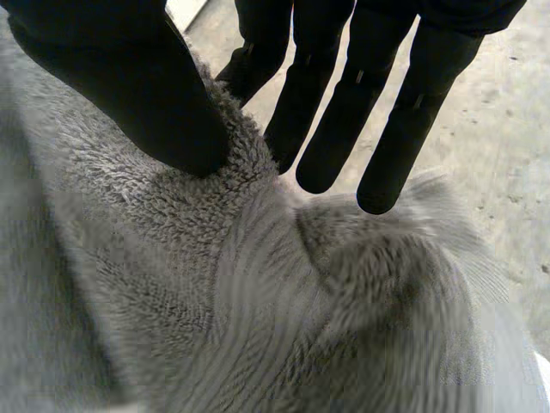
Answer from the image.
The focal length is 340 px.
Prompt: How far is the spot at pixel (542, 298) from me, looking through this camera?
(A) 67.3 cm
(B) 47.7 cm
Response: B

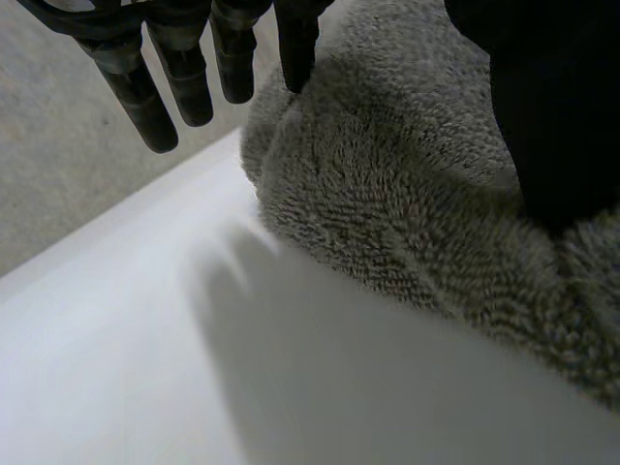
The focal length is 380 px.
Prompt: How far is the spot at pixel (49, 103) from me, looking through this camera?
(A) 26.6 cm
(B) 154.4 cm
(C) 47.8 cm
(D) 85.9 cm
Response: C

